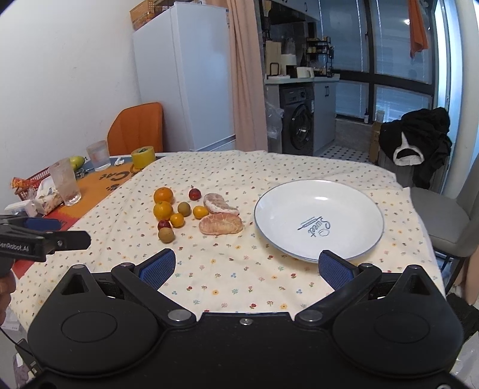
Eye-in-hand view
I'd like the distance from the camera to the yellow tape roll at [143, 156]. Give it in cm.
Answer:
65 centimeters
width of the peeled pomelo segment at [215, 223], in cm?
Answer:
4 centimeters
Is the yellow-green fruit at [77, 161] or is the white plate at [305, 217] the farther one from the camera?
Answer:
the yellow-green fruit
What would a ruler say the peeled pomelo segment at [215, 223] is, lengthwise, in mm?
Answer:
73 millimeters
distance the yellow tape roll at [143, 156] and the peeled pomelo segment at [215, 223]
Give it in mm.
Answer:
430 millimeters
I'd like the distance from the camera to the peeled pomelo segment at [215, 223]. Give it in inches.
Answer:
14 inches
